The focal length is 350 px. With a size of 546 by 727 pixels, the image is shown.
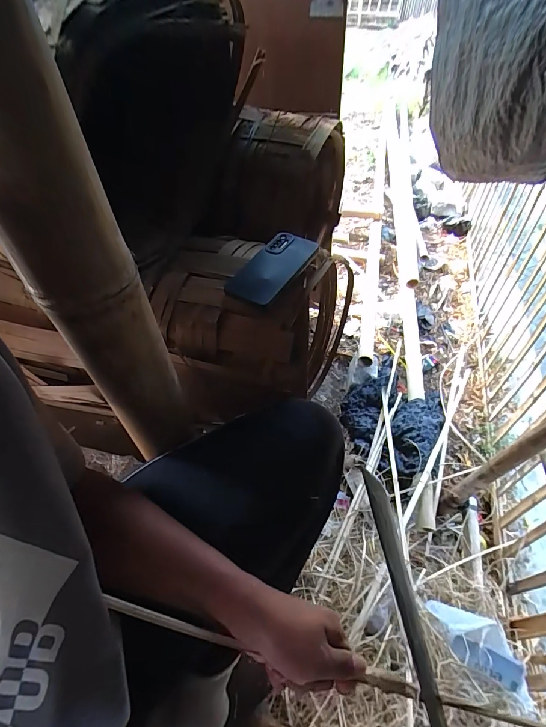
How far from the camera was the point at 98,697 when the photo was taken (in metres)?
0.291

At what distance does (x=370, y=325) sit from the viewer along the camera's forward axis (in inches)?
72.39

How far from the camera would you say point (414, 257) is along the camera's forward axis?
2236 millimetres

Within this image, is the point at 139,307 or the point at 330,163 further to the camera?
the point at 330,163

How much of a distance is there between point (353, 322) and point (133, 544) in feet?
5.418

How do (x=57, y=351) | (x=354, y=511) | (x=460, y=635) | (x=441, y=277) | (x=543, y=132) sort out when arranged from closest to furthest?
(x=57, y=351)
(x=543, y=132)
(x=460, y=635)
(x=354, y=511)
(x=441, y=277)

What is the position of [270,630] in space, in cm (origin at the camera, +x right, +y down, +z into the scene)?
(-0.2, 23.6, 30.9)

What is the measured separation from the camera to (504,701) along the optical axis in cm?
78.6

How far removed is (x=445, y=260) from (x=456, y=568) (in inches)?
76.84

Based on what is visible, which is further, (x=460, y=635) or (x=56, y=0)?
(x=460, y=635)

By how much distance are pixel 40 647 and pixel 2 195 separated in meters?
0.333

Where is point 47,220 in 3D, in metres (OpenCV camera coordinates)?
(-0.146, -0.093, 0.226)

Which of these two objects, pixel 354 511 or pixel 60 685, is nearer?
pixel 60 685

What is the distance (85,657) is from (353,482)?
1044mm

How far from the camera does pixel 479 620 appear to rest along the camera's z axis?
2.842 ft

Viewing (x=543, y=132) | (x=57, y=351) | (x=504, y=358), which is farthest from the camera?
(x=504, y=358)

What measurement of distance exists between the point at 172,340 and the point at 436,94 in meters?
1.278

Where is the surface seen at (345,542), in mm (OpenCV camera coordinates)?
(228, 562, 1100)

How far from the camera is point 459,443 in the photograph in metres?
1.387

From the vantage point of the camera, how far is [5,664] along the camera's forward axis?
0.252m

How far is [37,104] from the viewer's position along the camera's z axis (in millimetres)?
193

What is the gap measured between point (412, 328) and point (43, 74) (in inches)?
73.64

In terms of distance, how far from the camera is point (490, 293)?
1.852 meters
